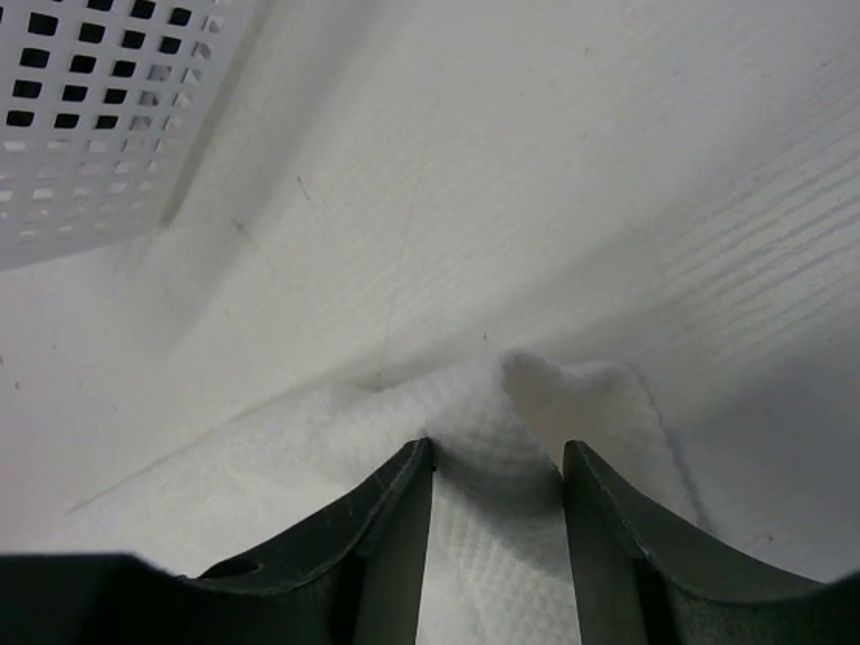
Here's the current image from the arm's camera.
fingertips to the white basket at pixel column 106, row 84, forward component along the tool axis only?

0.116 m

how much to nudge the hand left or right for the white basket

0.127 m to the left

